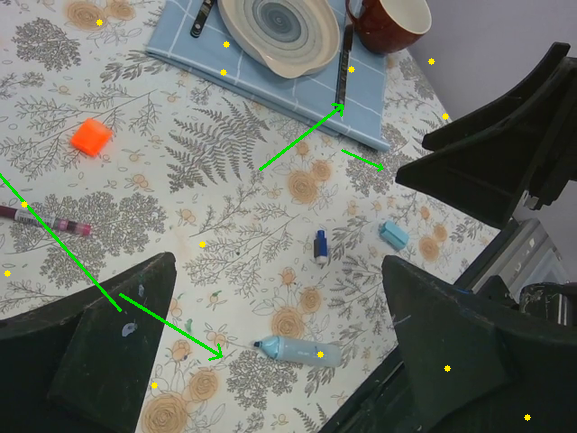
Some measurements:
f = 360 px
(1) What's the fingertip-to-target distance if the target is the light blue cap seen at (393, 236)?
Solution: 14.2 inches.
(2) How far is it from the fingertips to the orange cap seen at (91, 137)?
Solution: 11.2 inches.
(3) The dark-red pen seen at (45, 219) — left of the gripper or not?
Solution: Yes.
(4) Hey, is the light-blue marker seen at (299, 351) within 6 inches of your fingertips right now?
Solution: No.
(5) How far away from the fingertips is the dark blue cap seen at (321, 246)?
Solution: 11.0 inches.
